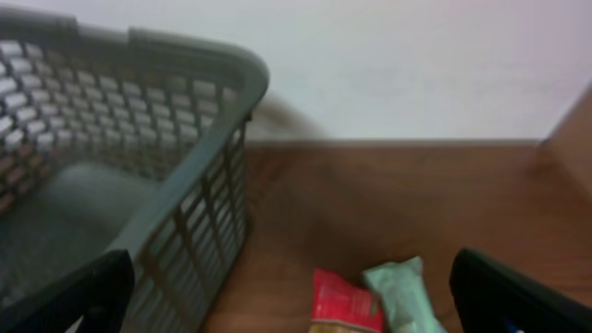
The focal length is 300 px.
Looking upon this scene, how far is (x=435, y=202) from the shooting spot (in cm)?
50.9

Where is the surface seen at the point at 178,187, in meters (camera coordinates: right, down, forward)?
(-0.066, 0.013, 0.173)

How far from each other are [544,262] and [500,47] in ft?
1.095

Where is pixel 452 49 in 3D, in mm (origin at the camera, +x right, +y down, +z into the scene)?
(256, -186, 478)

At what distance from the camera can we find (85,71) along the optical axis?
37.5 centimetres

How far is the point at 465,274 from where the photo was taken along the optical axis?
85 millimetres

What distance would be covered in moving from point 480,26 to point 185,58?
432 mm

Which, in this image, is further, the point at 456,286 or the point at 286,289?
the point at 286,289

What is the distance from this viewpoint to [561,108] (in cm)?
55.6

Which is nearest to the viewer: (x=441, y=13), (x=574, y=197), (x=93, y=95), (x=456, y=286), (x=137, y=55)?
(x=456, y=286)

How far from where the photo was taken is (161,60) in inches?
12.92

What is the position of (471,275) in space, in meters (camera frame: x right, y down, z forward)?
(0.050, 0.031, 0.083)

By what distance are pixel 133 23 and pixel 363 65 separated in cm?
36.7

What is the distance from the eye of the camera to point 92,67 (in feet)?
1.201

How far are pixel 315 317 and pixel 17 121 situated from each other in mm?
507

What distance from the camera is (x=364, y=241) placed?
459 millimetres

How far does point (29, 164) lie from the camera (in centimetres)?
46.3

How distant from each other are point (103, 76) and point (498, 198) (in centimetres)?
62.9

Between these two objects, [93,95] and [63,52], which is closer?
[63,52]

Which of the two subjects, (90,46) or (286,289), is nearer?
(90,46)

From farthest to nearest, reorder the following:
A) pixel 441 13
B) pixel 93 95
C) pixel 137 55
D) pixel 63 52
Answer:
pixel 441 13 → pixel 93 95 → pixel 63 52 → pixel 137 55

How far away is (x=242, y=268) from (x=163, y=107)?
0.244m

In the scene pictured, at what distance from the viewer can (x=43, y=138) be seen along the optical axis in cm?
46.8
